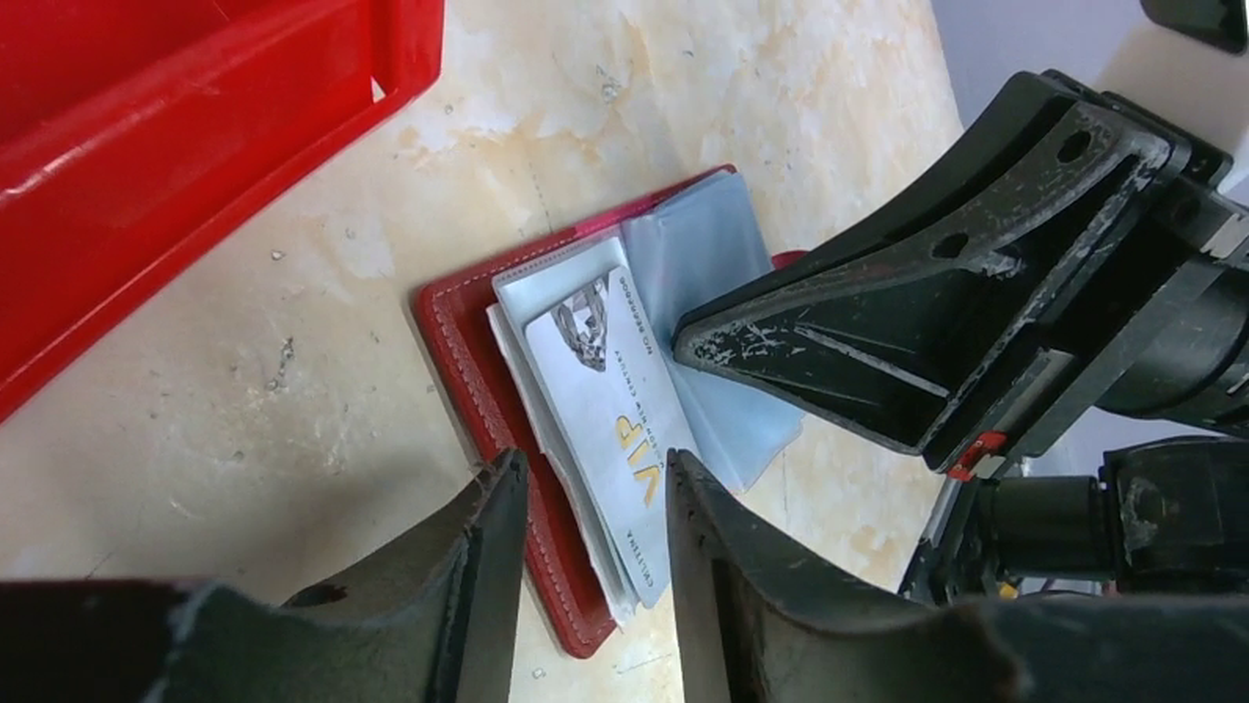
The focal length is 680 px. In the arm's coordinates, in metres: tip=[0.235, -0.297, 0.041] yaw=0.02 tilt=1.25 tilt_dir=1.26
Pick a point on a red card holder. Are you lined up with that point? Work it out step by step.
Red card holder: pixel (452, 302)
Spot straight below the gripper: (508, 475)
Gap right in the picture ≈ -0.022 m
Gap up in the picture ≈ 0.039 m
Picture right, in the arm's axes = (cos(yaw), sin(yaw)) = (cos(0.02), sin(0.02)) = (1.000, 0.020)
Picture up, in the arm's axes = (-sin(yaw), cos(yaw)) = (-0.020, 1.000)
Move = gap right * picture right + gap up * picture up = -0.022 * (1.000, 0.020) + 0.039 * (-0.020, 1.000) = (-0.023, 0.039) m
New position = tip + move = (0.235, -0.297) + (-0.023, 0.039) = (0.212, -0.258) m
Length of the move = sqrt((-0.023)^2 + 0.039^2) = 0.045 m
Lined up (within 0.02 m)? 0.045 >= 0.02, so no
